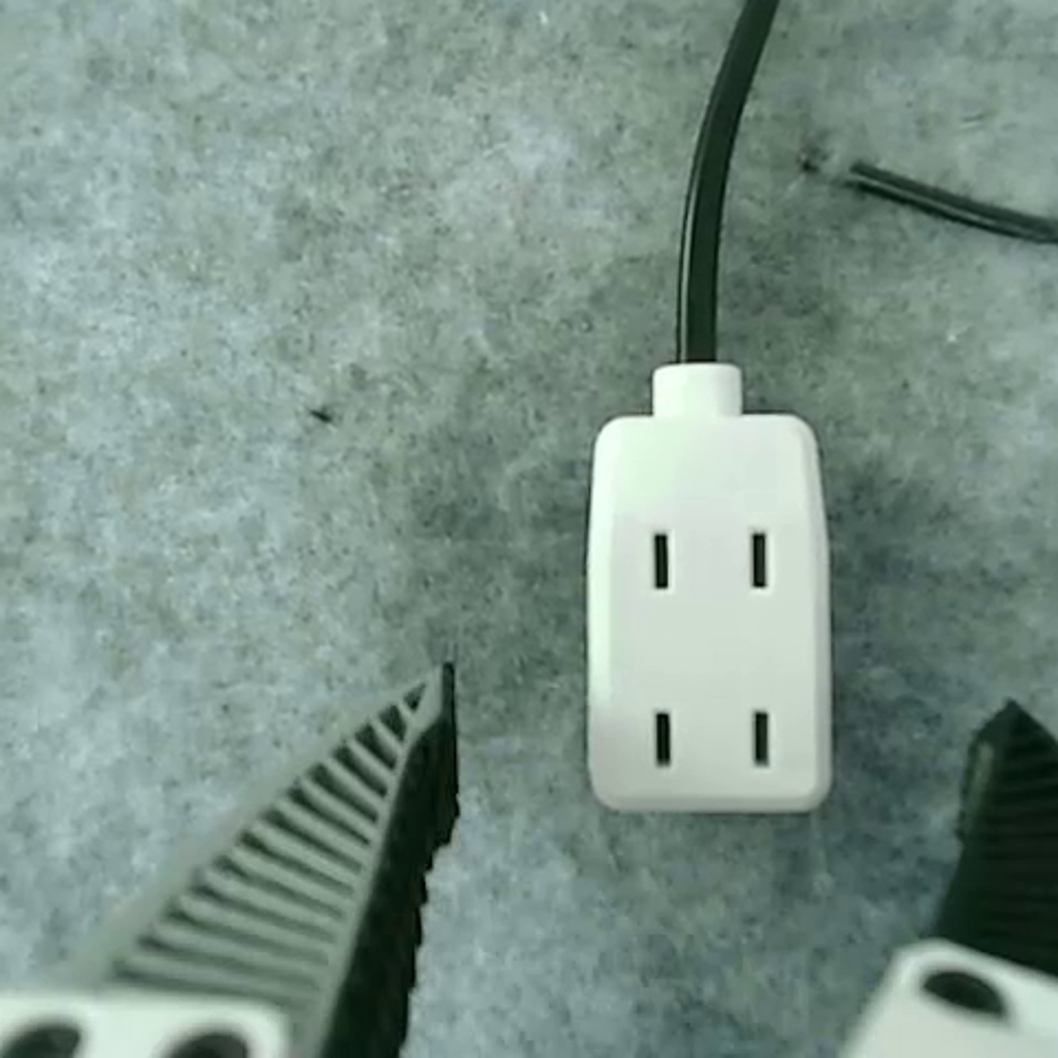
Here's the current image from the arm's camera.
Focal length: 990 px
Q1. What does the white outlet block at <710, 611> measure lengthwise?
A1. The actual length of the white outlet block at <710, 611> is close to 52 mm.

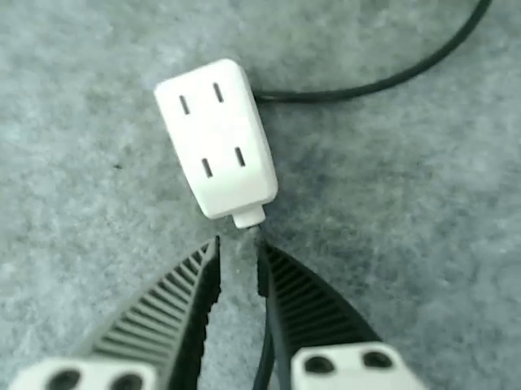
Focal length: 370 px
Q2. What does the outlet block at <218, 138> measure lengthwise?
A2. The actual length of the outlet block at <218, 138> is close to 58 mm.

